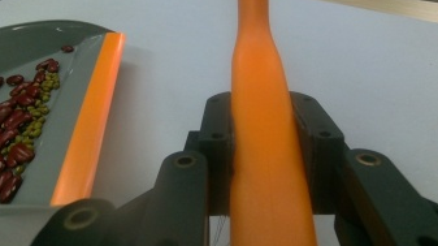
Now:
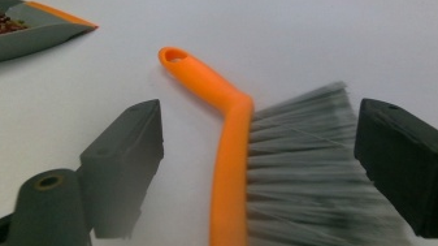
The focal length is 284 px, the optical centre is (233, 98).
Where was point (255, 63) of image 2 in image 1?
hidden
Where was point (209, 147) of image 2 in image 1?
out of view
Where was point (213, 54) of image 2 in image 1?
hidden
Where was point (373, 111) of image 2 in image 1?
on the gripper
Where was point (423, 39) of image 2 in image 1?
out of view
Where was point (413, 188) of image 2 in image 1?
on the gripper
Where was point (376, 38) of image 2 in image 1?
out of view
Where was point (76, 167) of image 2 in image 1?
out of view
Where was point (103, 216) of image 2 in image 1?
on the gripper
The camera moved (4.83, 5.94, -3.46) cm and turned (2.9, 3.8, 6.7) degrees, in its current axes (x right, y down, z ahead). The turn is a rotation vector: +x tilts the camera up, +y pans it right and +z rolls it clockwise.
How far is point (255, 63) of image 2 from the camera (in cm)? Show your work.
In image 1: hidden, so can't triangulate
Estimated depth ~ 23.1 cm
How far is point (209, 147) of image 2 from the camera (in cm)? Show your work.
In image 1: out of view, so can't triangulate
Estimated depth ~ 16.7 cm
